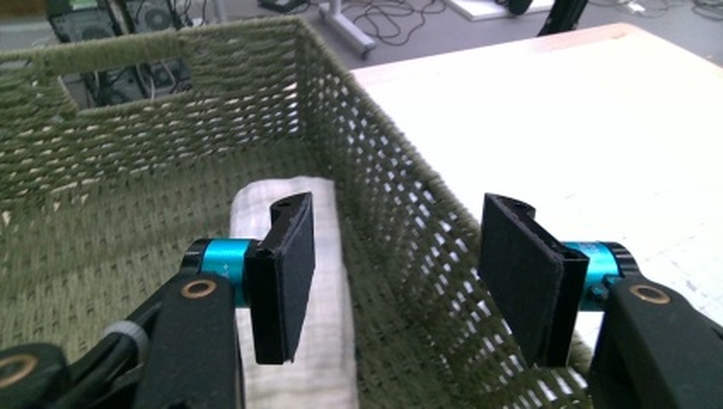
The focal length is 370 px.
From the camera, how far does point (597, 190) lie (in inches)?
14.17

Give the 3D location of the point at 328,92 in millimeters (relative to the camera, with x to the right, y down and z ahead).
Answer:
(-24, -81, 267)

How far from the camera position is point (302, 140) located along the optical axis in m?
0.361

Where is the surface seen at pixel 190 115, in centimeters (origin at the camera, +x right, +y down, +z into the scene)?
(-14.0, -7.3, 30.1)

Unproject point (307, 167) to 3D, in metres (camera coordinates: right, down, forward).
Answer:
(-0.049, -0.033, 0.337)

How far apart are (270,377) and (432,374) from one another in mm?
98

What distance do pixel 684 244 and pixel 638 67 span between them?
0.346m

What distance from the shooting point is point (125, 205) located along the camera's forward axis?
0.292 m

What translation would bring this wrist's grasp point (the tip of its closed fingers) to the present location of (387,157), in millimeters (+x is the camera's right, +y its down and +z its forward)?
(5, -34, 98)

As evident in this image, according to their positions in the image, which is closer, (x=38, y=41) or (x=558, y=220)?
(x=558, y=220)

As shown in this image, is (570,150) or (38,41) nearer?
(570,150)

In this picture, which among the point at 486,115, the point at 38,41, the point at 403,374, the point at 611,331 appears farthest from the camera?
the point at 38,41

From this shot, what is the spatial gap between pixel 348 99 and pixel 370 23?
202.9 centimetres

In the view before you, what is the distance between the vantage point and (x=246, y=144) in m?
0.345

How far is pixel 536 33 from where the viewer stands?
2.111 metres

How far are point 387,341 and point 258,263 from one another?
186 millimetres

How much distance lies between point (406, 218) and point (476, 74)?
350mm

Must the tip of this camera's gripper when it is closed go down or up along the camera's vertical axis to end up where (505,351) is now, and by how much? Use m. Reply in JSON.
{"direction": "down", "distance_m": 0.059}

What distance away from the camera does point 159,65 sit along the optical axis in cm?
141.8

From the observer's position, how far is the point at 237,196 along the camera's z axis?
0.266 metres

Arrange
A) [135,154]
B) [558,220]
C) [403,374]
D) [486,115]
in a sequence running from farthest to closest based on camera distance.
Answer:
[486,115] → [558,220] → [135,154] → [403,374]

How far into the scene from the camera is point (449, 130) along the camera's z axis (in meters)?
0.404

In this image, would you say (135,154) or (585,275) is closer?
(585,275)

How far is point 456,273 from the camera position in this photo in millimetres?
183

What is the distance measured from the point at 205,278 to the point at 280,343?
2.0 cm

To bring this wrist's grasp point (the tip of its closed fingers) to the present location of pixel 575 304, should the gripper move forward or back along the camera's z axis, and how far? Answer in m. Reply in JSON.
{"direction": "back", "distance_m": 0.043}

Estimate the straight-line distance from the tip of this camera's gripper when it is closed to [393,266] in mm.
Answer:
143
